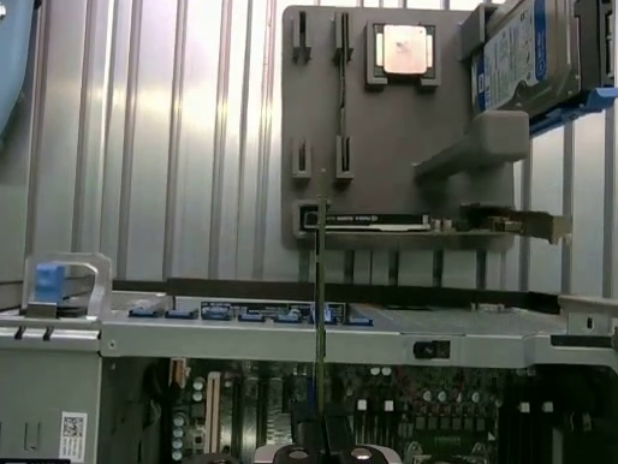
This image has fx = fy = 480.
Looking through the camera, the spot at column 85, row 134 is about four hundred seven millimetres away.
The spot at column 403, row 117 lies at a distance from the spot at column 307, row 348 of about two hundred fifty-four millimetres.
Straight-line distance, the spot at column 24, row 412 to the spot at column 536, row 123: three hundred sixty-one millimetres.
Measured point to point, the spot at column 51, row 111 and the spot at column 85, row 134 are thirty-seven millimetres apart.
